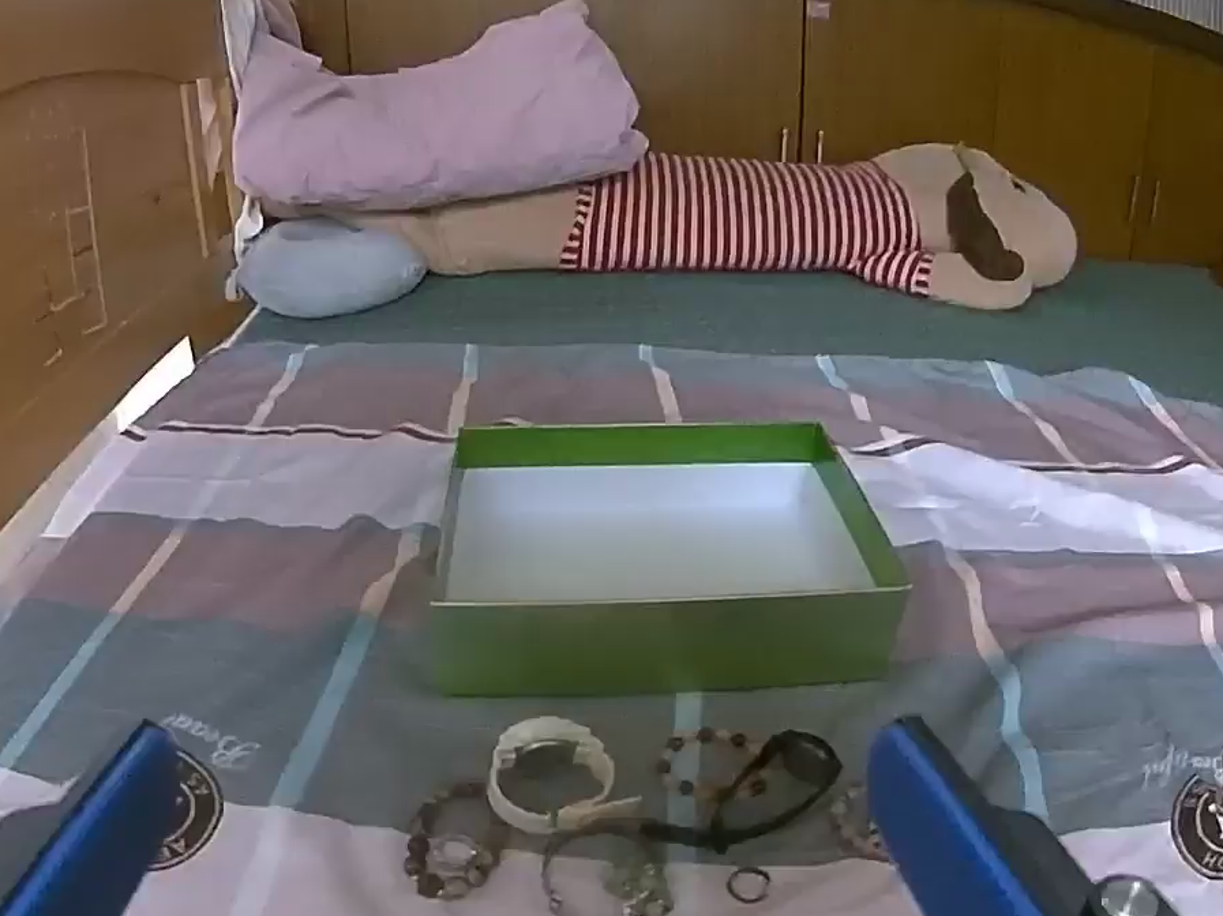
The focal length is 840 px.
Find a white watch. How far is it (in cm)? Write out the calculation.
Location: (529, 734)
Endpoints: (487, 793), (609, 757)
Span in pixels = √((609 − 487)² + (793 − 757)²) = 127 px
Real span ≈ 6.6 cm
Depth = focal length × real span ÷ span in pixels = 840 × 6.6 ÷ 127 = 43.7 cm
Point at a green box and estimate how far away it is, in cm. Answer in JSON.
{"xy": [621, 555], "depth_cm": 58.5}
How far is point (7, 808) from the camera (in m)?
0.39
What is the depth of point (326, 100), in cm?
103.5
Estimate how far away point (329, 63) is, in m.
1.25
